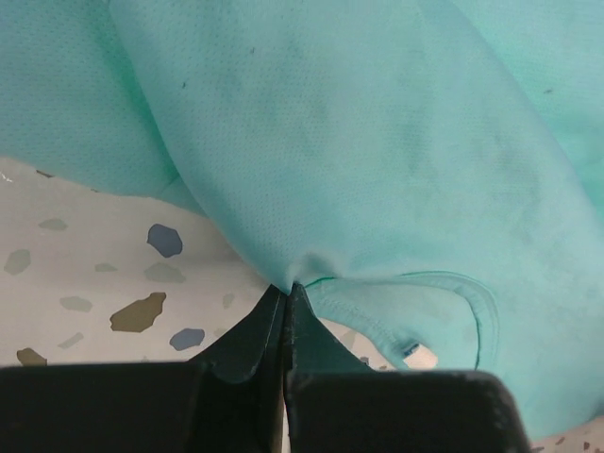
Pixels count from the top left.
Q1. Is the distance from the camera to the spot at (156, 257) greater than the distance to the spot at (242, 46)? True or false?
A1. True.

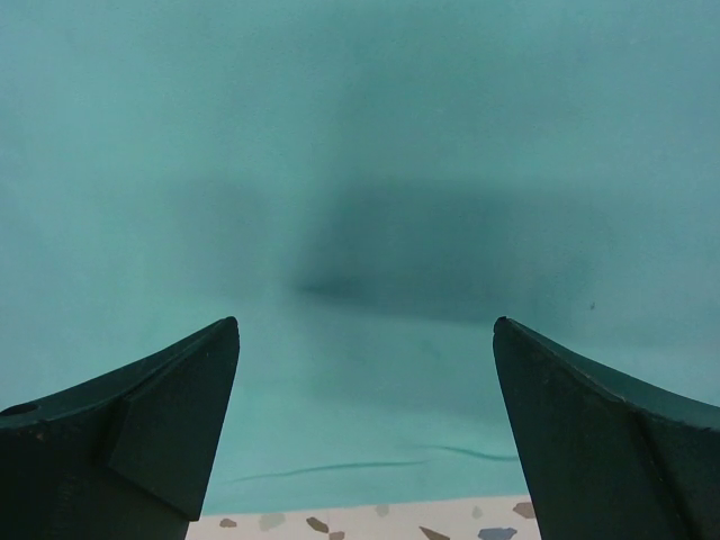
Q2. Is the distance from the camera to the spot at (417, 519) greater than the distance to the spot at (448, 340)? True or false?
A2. True.

